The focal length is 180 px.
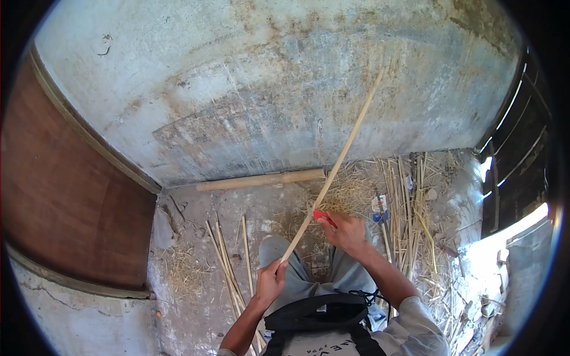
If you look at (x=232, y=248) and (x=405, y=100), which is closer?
(x=405, y=100)

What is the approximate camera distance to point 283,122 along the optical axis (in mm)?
805

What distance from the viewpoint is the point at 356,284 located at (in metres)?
0.488

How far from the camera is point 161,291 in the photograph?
886mm

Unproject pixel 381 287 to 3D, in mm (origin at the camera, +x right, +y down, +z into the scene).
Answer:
(257, 273, 346)

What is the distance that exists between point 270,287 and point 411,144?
1107mm

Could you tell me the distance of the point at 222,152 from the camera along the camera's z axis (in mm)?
962

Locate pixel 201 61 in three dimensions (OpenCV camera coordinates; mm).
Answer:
(-274, -413, 507)

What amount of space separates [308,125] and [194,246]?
97.5 cm

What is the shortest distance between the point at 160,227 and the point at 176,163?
467 mm

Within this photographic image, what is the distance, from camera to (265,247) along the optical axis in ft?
1.907

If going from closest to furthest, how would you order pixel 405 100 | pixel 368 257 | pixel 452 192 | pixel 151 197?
pixel 368 257
pixel 405 100
pixel 452 192
pixel 151 197

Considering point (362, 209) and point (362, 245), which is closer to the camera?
point (362, 245)

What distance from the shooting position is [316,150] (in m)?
0.988

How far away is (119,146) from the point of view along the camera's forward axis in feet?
2.613

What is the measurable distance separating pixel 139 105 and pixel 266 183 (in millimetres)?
825

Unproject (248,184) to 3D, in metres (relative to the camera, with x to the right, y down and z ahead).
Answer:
(-0.184, 0.036, 1.107)

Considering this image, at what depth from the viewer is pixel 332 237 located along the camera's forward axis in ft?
1.377

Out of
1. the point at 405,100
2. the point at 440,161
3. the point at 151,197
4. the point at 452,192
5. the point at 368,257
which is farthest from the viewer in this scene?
the point at 151,197

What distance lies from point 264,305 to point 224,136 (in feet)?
2.442

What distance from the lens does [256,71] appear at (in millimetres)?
575

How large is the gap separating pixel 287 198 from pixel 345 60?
0.782 meters

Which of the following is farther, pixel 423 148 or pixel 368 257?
pixel 423 148
